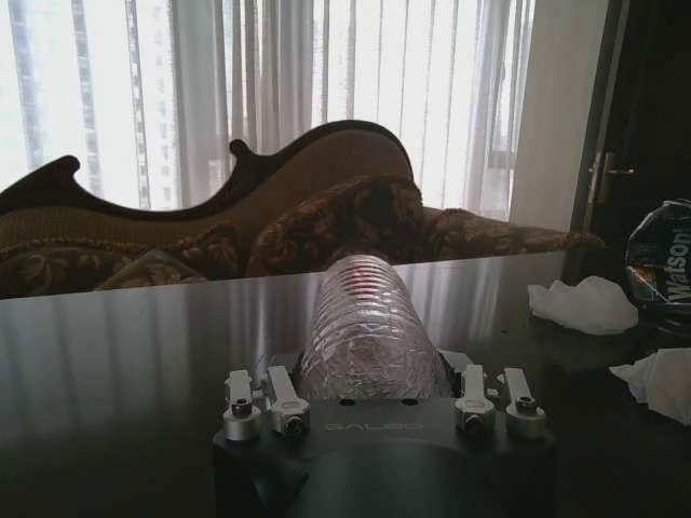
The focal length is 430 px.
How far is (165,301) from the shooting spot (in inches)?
14.28

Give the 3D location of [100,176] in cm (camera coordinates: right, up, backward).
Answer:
(-110.5, 39.7, -190.1)

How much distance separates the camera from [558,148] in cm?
214.5

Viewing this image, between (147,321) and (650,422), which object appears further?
(147,321)

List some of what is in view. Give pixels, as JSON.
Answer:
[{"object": "bottle", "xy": [367, 329]}]

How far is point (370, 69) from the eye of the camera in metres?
2.41

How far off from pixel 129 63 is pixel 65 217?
2.948ft

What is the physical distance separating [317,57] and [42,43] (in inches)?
48.21

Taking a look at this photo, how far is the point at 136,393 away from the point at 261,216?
139.7cm

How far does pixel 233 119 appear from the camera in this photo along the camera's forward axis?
2119mm

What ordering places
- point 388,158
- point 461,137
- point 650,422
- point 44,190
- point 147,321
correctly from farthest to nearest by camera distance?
point 461,137 → point 388,158 → point 44,190 → point 147,321 → point 650,422

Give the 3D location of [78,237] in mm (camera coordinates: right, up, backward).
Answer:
(-847, 85, -1335)

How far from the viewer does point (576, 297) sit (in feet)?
1.10

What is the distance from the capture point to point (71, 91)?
1781mm

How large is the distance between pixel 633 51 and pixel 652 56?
10.6 cm

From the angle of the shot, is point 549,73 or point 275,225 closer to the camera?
point 275,225

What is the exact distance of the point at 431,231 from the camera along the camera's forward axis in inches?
64.39

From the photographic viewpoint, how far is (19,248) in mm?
1161
